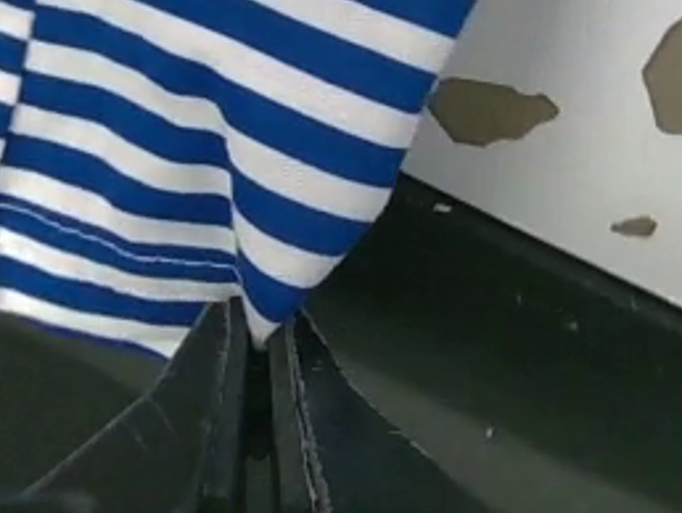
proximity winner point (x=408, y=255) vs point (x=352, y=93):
point (x=352, y=93)
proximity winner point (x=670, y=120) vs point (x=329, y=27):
point (x=329, y=27)
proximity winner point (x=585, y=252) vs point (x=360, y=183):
point (x=360, y=183)
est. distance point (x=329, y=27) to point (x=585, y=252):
0.065 metres
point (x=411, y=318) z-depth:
0.181 metres
